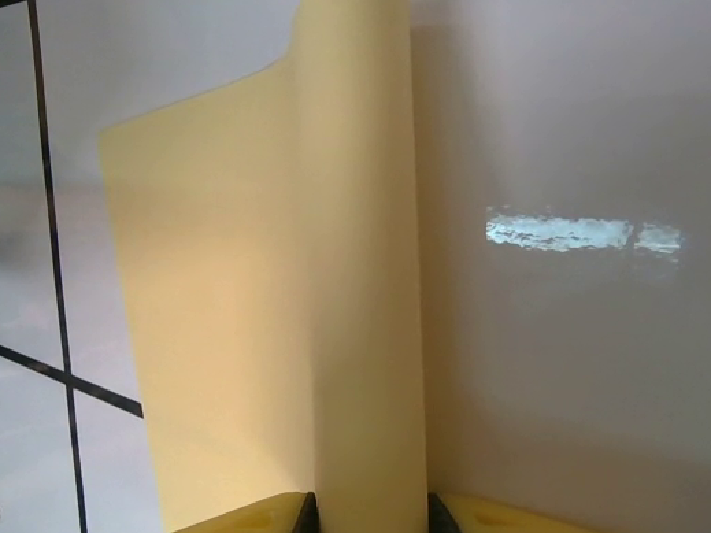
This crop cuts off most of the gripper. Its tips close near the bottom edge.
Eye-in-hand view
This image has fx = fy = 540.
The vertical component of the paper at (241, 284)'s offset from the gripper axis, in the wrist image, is 3.1 centimetres up.
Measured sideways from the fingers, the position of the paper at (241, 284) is 2.7 centimetres to the left.
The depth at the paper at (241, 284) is 10.7 centimetres.
